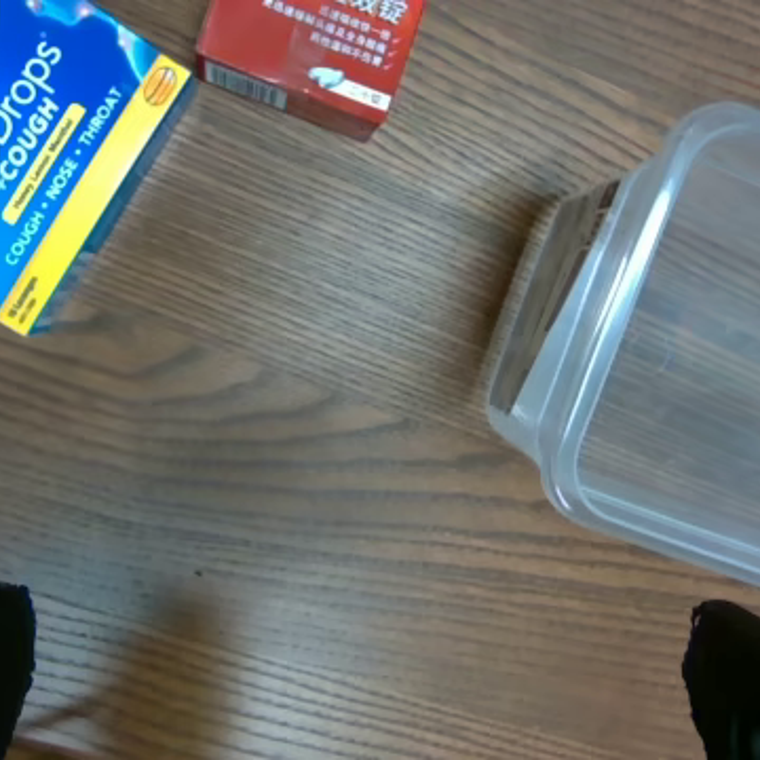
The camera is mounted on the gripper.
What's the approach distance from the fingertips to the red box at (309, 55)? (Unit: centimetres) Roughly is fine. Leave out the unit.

20

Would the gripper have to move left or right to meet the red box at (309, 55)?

left

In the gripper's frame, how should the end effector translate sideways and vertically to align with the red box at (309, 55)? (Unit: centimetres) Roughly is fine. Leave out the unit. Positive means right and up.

(-2, 7)

